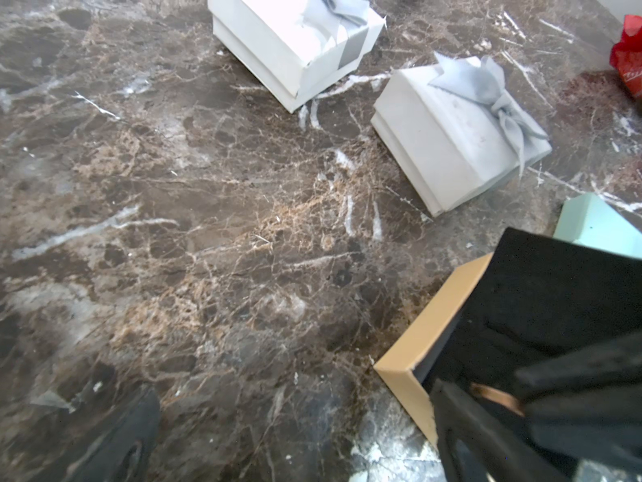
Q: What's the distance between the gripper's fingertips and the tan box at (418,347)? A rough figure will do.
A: ~5cm.
